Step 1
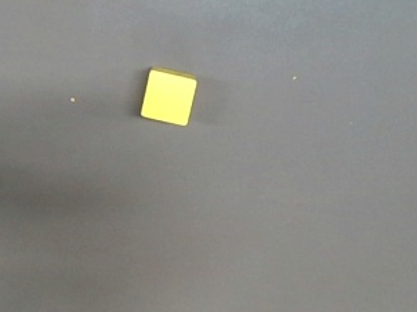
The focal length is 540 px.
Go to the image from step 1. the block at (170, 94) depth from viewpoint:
21.6 in
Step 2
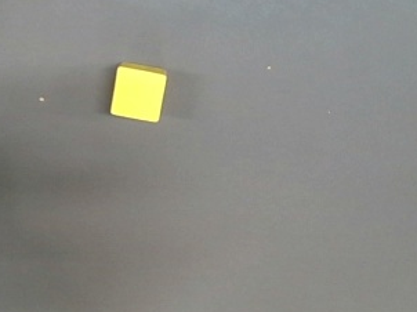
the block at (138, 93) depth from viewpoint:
20.9 in
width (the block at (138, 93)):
2.1 in
